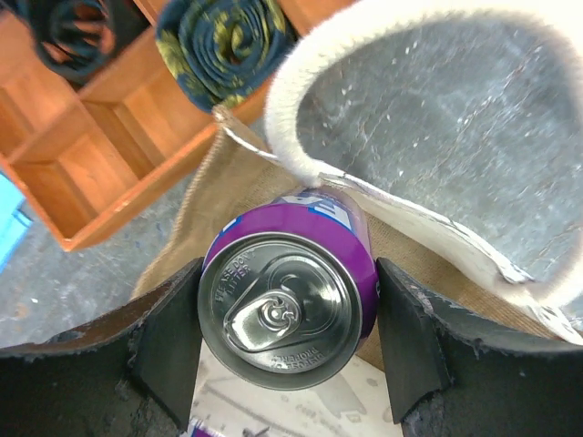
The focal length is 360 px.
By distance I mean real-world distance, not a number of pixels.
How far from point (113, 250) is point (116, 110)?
0.429ft

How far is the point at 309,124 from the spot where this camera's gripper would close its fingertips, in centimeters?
18.6

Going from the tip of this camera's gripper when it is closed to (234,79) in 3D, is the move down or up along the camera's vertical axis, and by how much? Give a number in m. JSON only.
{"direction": "up", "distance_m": 0.123}

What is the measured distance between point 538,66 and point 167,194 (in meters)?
0.332

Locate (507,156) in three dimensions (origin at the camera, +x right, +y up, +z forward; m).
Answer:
(0.174, 0.051, 0.292)

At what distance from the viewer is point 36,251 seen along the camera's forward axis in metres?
0.347

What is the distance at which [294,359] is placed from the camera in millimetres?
118

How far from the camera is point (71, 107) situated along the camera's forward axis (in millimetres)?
280

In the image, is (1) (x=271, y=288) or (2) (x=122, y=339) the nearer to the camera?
(2) (x=122, y=339)

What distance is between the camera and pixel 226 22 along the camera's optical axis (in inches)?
10.47

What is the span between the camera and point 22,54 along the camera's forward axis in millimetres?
309

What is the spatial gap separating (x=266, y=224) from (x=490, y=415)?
77 millimetres

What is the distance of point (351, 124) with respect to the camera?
0.991 feet

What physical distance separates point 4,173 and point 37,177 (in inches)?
2.79

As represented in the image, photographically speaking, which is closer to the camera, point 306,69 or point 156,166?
point 306,69

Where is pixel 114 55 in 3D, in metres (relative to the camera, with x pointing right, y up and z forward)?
(-0.135, 0.119, 0.259)

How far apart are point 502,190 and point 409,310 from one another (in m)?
0.251

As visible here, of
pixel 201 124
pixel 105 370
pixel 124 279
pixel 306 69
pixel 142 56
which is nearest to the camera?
pixel 105 370

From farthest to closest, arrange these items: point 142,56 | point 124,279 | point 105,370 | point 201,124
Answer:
point 124,279 → point 201,124 → point 142,56 → point 105,370

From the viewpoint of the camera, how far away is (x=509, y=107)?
28.7cm

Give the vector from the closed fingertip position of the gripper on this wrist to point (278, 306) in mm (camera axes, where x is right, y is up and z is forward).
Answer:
(-4, -9, -35)

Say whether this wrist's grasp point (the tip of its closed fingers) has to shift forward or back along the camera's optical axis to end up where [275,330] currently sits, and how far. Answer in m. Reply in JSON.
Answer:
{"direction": "back", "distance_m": 0.034}

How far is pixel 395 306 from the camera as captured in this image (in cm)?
10.7

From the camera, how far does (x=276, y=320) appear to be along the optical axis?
115mm

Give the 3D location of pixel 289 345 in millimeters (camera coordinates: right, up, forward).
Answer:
(-3, -42, 117)

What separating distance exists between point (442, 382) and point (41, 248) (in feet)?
1.287

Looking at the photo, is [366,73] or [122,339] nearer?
[122,339]
